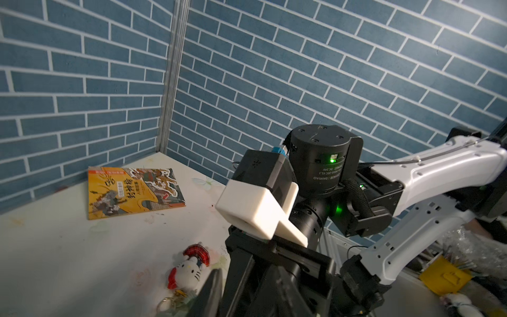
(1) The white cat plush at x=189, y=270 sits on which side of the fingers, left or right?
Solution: left
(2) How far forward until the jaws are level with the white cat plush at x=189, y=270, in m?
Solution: about 0.178 m
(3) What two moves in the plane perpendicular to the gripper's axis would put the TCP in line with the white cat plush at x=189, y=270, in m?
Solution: left by 0.120 m, down by 0.249 m
